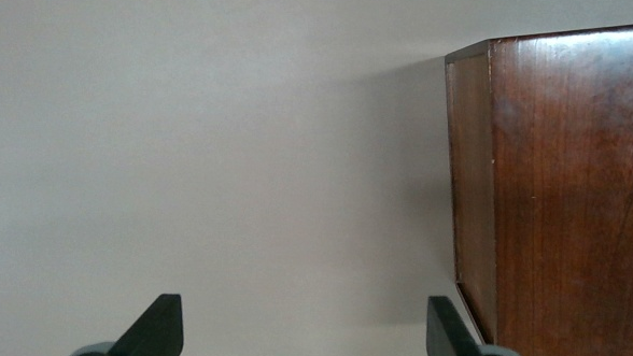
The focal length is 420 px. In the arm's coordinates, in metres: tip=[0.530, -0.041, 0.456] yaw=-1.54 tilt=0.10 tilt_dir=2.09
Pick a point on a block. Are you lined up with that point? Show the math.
Block: pixel (560, 115)
Spot straight below the gripper: (350, 160)
Error right in the picture ≈ 0.202 m
Error up in the picture ≈ 0.069 m
Picture right, in the arm's axes = (cos(yaw), sin(yaw)) = (cos(-1.54), sin(-1.54)) = (0.031, -1.000)
Picture up, in the arm's axes = (-sin(yaw), cos(yaw)) = (1.000, 0.031)
Move = error right × picture right + error up × picture up = 0.202 × (0.031, -1.000) + 0.069 × (1.000, 0.031) = (0.075, -0.200) m
Target = tip + move = (0.530, -0.041) + (0.075, -0.200) = (0.605, -0.241) m
Distance to move = √(0.075² + (-0.200)²) = 0.214 m
Lined up (within 0.02 m)? 0.214 ≥ 0.02, so no
